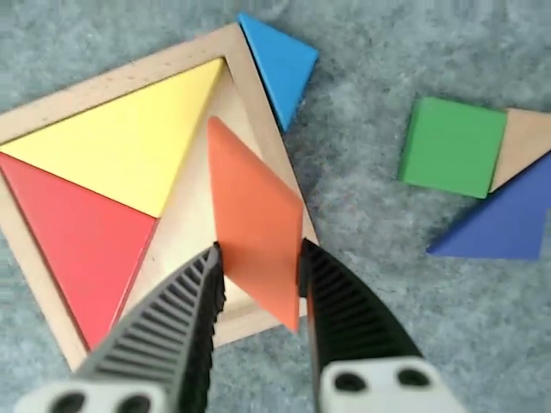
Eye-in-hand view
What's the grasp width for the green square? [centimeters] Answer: Maybe 3.5 cm.
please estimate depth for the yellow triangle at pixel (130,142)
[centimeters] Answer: Close to 15.9 cm.
